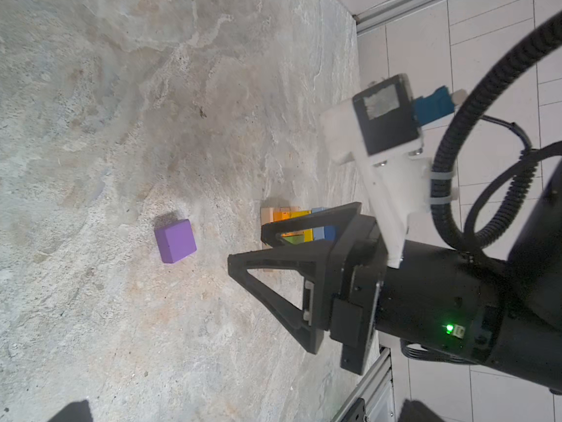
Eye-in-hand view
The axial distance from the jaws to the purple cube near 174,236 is 19.4 centimeters.
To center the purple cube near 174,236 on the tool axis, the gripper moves 5.8 centimeters to the left and 4.6 centimeters down.
